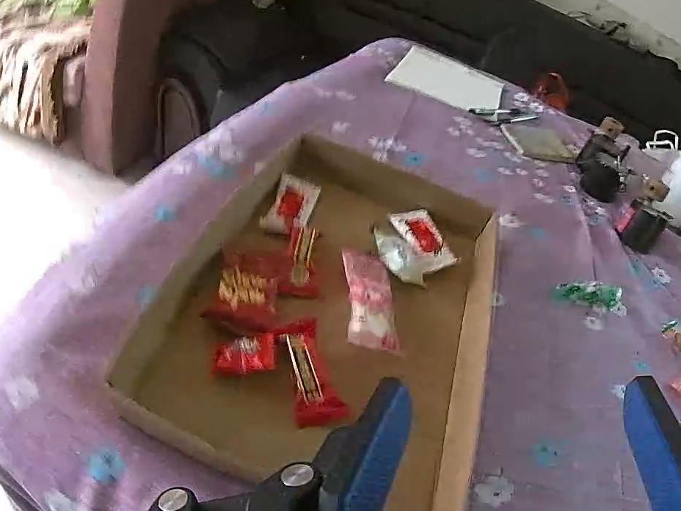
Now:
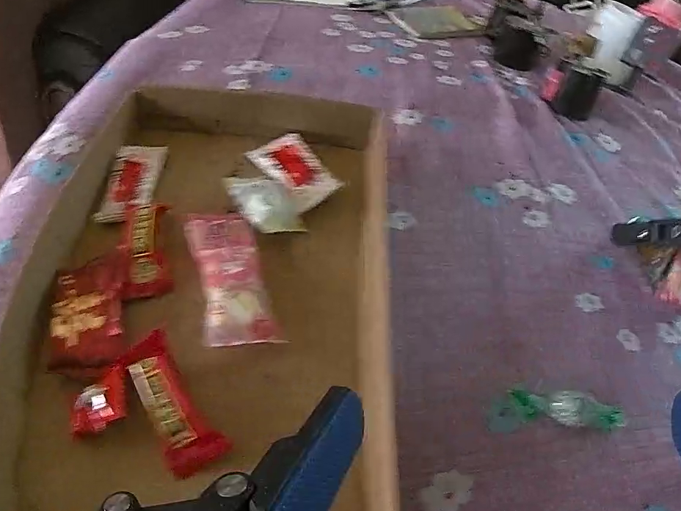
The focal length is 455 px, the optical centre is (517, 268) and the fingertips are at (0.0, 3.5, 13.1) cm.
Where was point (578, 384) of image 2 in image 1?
[603, 447]
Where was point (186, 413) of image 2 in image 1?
[320, 382]
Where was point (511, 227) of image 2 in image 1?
[575, 324]
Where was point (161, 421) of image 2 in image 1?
[301, 380]
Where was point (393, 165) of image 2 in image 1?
[497, 255]
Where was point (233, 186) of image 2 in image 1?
[377, 236]
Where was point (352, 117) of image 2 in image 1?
[471, 209]
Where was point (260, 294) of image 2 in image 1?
[390, 320]
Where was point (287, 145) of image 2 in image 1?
[419, 218]
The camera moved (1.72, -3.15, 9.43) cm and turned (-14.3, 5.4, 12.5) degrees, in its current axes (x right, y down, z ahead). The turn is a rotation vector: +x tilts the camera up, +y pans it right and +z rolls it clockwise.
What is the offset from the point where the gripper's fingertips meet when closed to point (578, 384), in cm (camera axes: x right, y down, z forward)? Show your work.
Same point in image 1: (603, 447)
Lens distortion: too large to triangulate
Estimated depth ≈ 26.8 cm
Right of the camera ≈ 3.7 cm
Down from the camera ≈ 7.1 cm
From the fingertips = (right, down, depth) - fingertips = (3.7, 7.1, 26.8) - (0.0, 3.5, 13.1) = (3.7, 3.6, 13.7) cm
Between the fingers? no
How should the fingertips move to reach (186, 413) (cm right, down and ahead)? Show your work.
Same point in image 1: (320, 382)
Lens distortion: too large to triangulate
Estimated depth ≈ 15.3 cm
Right of the camera ≈ -14.6 cm
Down from the camera ≈ 6.4 cm
From the fingertips = (right, down, depth) - fingertips = (-14.6, 6.4, 15.3) - (0.0, 3.5, 13.1) = (-14.6, 2.9, 2.2) cm
Between the fingers? no
